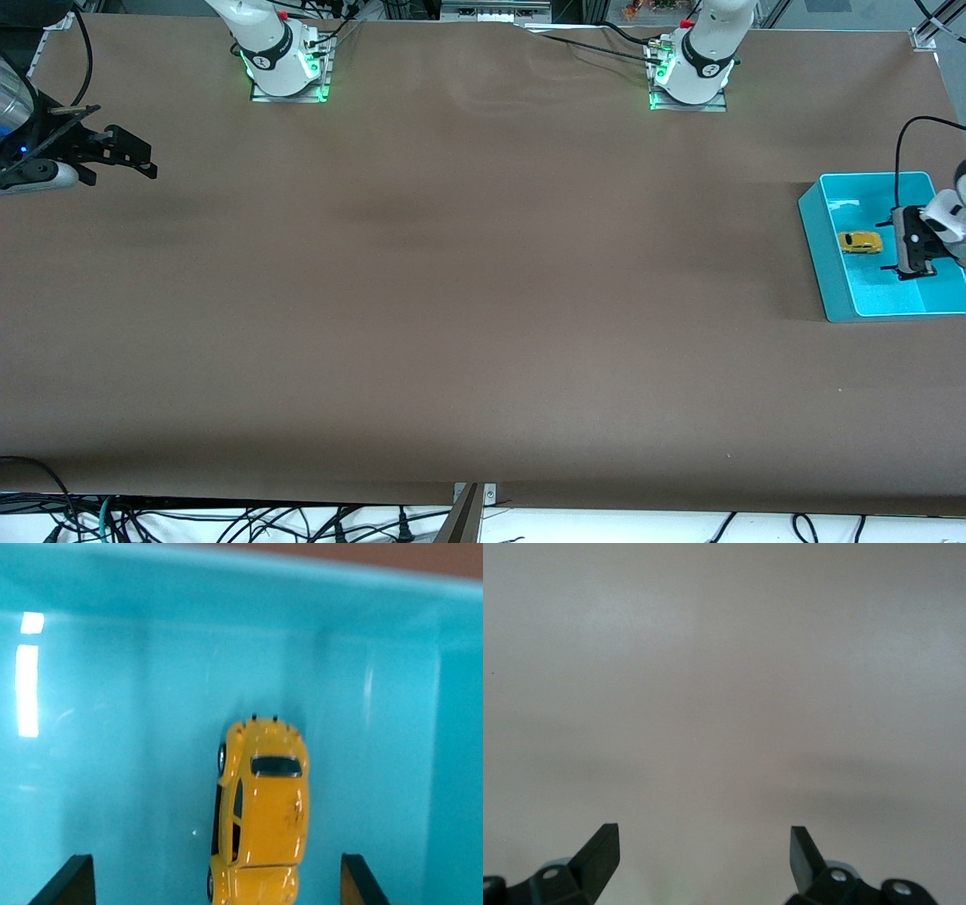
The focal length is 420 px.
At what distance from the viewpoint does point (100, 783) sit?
213 mm

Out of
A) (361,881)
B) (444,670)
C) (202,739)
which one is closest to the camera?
(361,881)

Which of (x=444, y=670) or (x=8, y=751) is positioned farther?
(x=444, y=670)

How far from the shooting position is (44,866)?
0.211 m

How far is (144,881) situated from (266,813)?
0.081m

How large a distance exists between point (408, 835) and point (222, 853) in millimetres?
128

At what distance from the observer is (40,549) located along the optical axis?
115 millimetres

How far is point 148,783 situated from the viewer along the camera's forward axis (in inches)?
8.63

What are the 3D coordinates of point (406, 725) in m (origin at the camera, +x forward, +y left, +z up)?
(0.252, -0.099, -0.001)

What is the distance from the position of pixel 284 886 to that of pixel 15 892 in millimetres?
132

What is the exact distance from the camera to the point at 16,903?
210 millimetres

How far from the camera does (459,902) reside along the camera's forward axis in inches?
9.78

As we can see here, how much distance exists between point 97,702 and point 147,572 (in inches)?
3.59

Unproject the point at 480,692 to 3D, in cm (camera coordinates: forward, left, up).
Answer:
(22.7, -13.2, 1.8)

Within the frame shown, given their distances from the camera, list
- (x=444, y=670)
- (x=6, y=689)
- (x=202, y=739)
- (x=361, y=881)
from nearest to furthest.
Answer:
(x=361, y=881) < (x=6, y=689) < (x=202, y=739) < (x=444, y=670)

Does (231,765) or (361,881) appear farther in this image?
(231,765)

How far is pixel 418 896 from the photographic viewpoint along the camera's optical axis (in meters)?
0.273

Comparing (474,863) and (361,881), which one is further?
(474,863)

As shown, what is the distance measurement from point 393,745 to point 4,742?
0.691ft

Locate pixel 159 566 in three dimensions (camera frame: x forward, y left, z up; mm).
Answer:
(127, 25, 49)

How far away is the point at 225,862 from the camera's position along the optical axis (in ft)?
0.680

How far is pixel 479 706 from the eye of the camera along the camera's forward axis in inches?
8.99
